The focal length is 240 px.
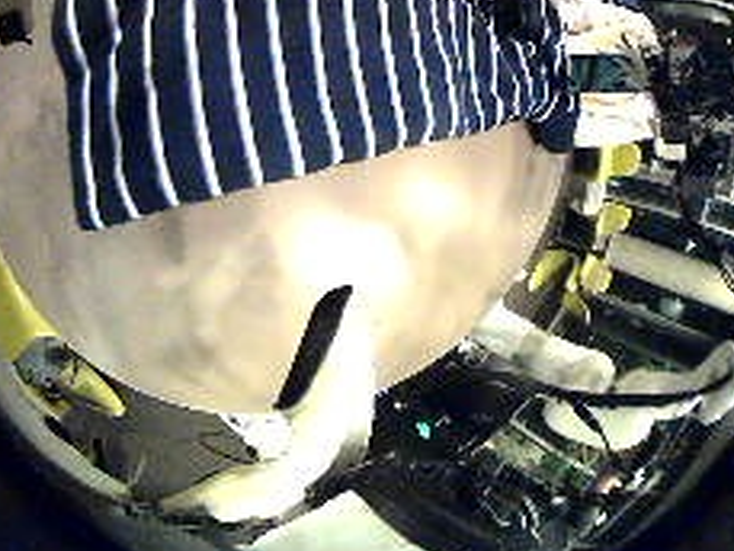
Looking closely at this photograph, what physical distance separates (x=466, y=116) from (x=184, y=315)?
30.3cm

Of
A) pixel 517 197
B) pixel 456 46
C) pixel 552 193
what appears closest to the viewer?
pixel 456 46

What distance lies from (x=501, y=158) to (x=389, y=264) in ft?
0.658

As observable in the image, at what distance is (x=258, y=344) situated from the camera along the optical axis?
0.215m

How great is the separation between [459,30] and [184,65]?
0.239 metres

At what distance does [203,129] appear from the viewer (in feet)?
0.345

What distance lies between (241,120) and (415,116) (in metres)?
0.130

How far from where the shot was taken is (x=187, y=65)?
0.080m

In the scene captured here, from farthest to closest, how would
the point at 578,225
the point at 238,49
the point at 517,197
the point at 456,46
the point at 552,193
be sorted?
the point at 578,225, the point at 552,193, the point at 517,197, the point at 456,46, the point at 238,49

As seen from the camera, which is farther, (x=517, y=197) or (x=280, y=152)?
(x=517, y=197)

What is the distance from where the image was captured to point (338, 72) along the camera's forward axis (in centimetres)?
12.1

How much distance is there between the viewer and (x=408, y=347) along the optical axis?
332 millimetres

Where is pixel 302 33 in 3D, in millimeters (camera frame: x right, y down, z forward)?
(-43, -145, 97)

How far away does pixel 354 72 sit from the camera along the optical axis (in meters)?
0.125

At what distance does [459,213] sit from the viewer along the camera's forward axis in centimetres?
25.9

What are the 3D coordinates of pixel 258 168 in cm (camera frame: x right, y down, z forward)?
(-7.0, -6.3, 13.4)

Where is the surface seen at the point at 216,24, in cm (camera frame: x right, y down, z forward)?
(-9.3, -13.3, 7.2)

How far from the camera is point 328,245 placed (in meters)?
0.198

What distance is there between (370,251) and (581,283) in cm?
368.1

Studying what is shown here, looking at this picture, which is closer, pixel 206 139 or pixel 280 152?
pixel 206 139

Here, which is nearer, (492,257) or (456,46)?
(456,46)

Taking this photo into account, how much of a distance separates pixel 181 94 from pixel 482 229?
1.102 feet

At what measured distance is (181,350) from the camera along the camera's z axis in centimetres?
18.3
